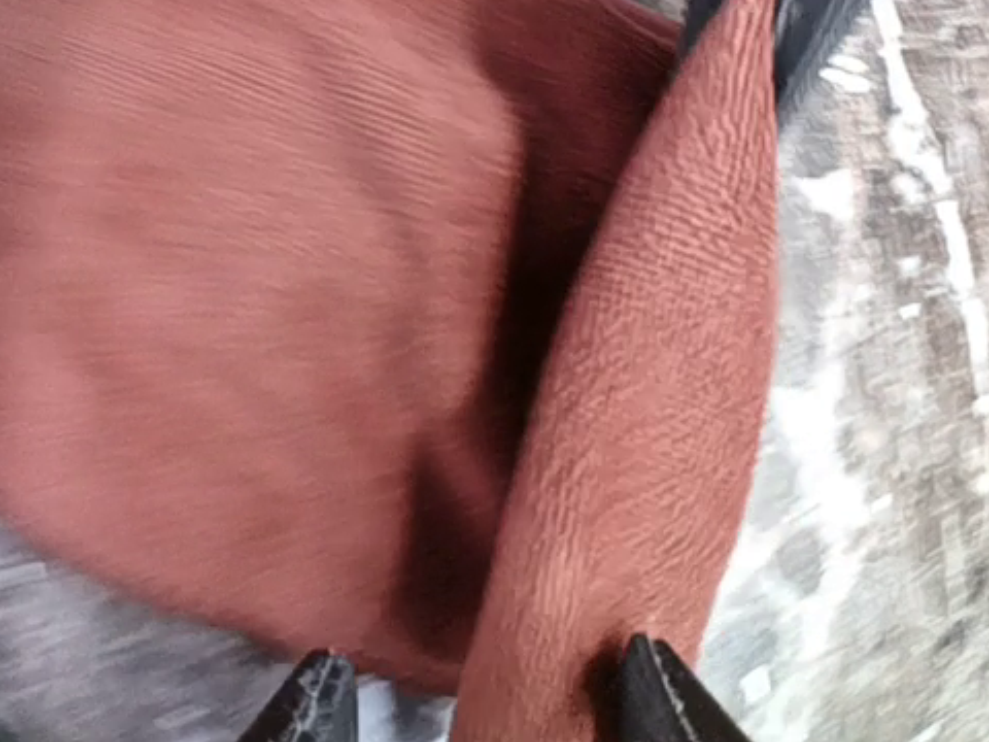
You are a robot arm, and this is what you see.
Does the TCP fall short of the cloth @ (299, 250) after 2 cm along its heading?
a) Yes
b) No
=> a)
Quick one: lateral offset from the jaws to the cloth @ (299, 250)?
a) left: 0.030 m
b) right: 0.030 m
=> a)
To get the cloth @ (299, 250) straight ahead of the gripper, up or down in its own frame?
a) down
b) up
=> b)
